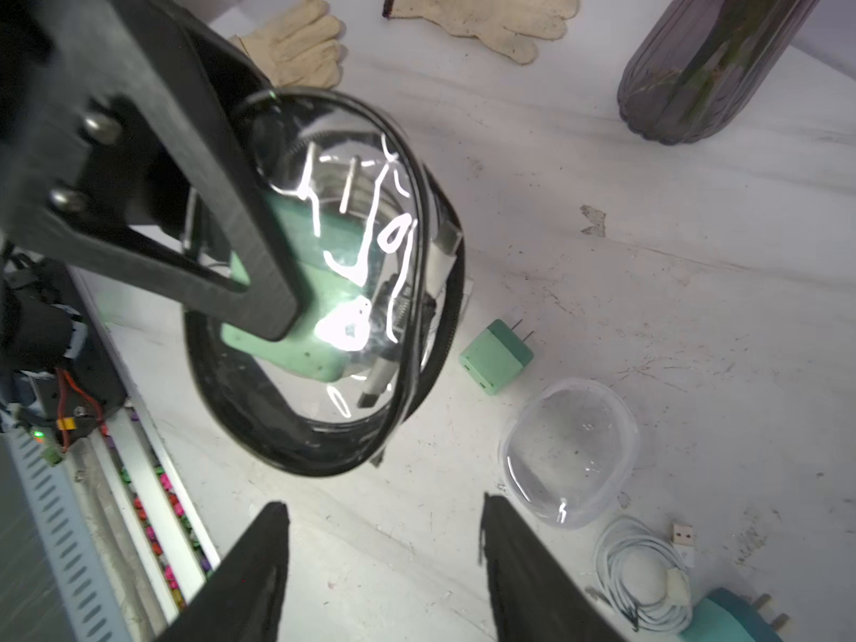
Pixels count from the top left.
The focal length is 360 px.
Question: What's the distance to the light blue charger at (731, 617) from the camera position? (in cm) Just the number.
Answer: 22.9

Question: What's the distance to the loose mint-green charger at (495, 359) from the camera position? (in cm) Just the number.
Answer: 28.9

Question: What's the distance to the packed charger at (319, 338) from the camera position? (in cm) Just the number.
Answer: 10.2

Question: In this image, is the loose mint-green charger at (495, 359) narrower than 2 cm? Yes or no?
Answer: No

